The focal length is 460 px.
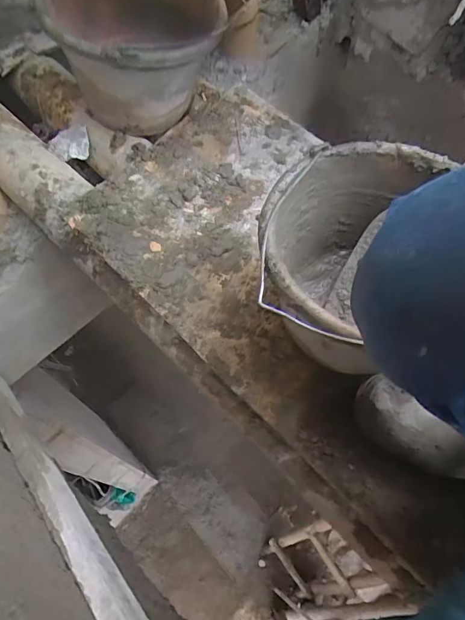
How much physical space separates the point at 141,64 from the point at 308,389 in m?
0.439

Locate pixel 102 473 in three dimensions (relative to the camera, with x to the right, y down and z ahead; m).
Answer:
(-0.590, 0.741, 2.018)

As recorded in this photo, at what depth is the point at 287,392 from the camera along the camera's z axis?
1.753ft

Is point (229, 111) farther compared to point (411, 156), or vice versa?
point (229, 111)

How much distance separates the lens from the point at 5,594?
0.349 metres

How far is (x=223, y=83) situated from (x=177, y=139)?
25.2 cm

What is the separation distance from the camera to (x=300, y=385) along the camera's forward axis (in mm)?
534

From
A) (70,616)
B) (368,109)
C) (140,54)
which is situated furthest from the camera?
(368,109)

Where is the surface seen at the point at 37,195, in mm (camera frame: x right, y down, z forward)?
(-281, -164, 645)

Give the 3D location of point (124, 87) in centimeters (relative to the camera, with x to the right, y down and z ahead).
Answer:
(-14.4, -29.4, 60.7)

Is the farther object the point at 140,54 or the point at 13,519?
the point at 140,54

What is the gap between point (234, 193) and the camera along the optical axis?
0.651 metres

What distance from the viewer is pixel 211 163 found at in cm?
67.1

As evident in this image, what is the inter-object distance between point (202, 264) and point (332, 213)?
0.173m

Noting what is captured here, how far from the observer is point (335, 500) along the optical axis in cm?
50.4

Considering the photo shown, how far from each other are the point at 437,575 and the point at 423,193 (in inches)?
16.70

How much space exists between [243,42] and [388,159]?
1.638ft

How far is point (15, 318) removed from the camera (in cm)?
87.7

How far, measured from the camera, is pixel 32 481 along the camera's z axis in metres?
0.606

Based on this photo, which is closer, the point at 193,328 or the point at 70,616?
the point at 70,616

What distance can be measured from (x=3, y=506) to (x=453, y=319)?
0.509 metres

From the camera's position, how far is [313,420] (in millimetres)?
516

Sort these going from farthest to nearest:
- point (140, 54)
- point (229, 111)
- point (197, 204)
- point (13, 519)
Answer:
point (229, 111) > point (197, 204) > point (140, 54) > point (13, 519)
